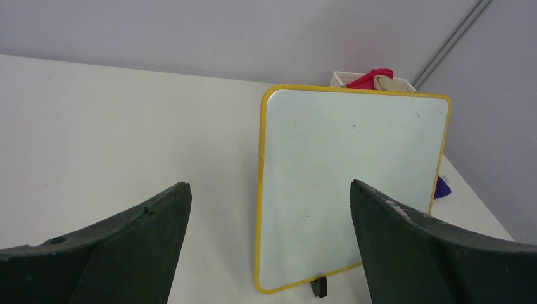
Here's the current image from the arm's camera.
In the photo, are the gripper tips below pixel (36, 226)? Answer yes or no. no
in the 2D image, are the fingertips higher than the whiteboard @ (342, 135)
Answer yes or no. no
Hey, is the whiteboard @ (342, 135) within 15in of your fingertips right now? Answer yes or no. yes
